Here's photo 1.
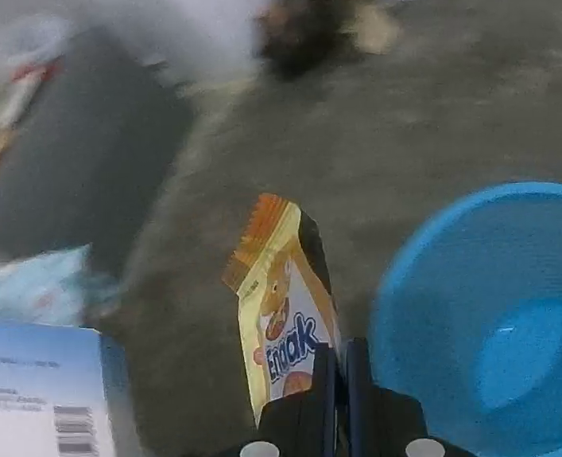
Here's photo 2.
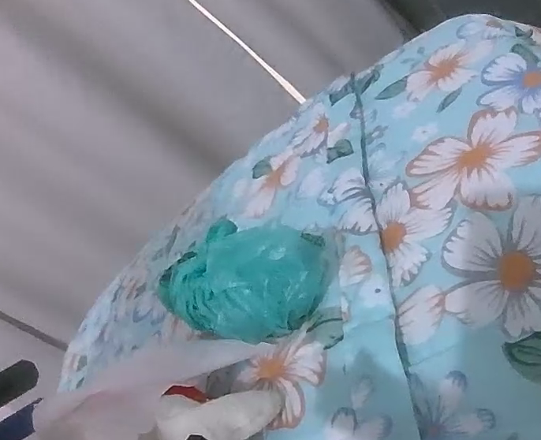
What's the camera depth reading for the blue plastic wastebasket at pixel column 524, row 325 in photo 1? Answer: Depth: 0.504 m.
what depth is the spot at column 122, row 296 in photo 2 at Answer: It's roughly 0.493 m from the lens.
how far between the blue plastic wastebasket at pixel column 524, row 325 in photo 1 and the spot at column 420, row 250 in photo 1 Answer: approx 0.194 m
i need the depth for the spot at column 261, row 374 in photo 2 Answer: 0.241 m.
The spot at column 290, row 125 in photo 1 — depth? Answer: Maybe 1.010 m.
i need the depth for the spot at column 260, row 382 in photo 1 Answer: I'd estimate 0.139 m.
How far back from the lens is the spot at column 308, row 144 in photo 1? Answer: Around 0.947 m.
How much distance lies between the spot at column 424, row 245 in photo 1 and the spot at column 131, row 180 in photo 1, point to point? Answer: 0.884 m
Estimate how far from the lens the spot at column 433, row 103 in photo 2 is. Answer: It's 0.283 m away.
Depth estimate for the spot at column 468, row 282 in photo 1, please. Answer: The spot at column 468, row 282 in photo 1 sits about 0.466 m away.
